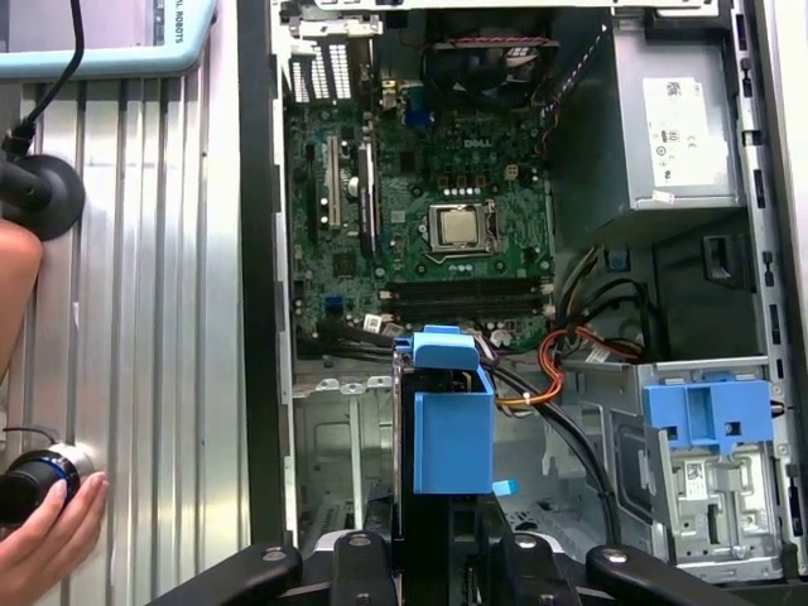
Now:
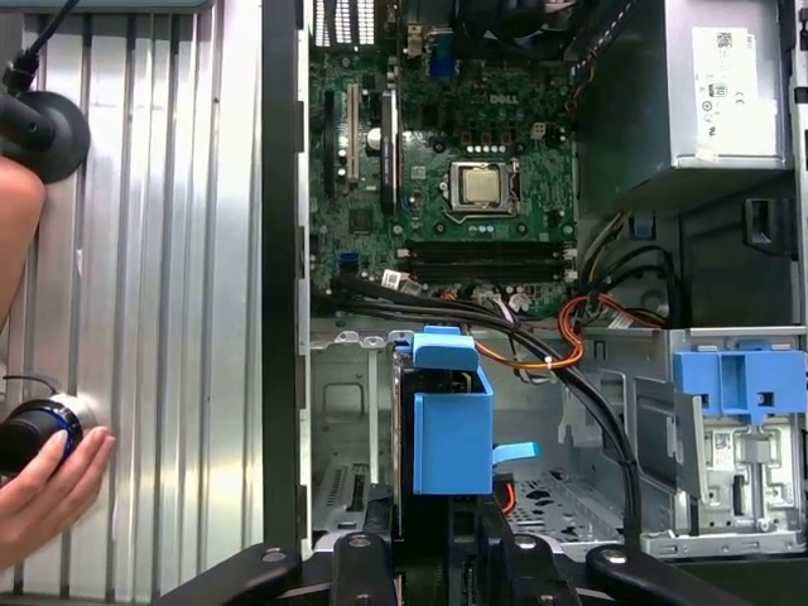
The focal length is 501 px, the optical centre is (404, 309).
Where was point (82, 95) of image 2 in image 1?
[77, 156]
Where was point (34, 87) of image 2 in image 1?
[32, 152]
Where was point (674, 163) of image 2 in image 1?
[633, 205]
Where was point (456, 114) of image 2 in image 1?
[432, 159]
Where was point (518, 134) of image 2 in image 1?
[492, 176]
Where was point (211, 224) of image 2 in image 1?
[201, 271]
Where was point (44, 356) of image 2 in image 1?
[43, 407]
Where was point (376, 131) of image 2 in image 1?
[355, 181]
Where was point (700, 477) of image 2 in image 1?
[669, 509]
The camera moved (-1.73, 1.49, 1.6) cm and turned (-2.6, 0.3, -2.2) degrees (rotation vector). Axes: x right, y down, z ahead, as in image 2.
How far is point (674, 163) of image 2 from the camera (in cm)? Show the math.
Same point in image 1: (633, 205)
Lens distortion: small
Without the rotation = (633, 205) rotated by (2.6, -0.3, 2.2) degrees = (636, 190)
Disparity in x = 636 - 674 = -38 px
Pixels from centre = 636 - 404 = 232 px
Depth = (focal length * move right - pixels from centre * move ahead) / disparity = (501 * (-1.73) - 232 * 1.6) / (-38) = (-866.73 - 371.2) / (-38) = -1237.93 / (-38) = 32.6 cm
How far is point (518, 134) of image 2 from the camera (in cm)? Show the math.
Same point in image 1: (492, 176)
Lens distortion: small
Without the rotation = (492, 176) rotated by (2.6, -0.3, 2.2) degrees = (496, 155)
Disparity in x = 496 - 518 = -22 px
Pixels from centre = 496 - 404 = 92 px
Depth = (focal length * move right - pixels from centre * move ahead) / disparity = (501 * (-1.73) - 92 * 1.6) / (-22) = (-866.73 - 147.2) / (-22) = -1013.93 / (-22) = 46.1 cm
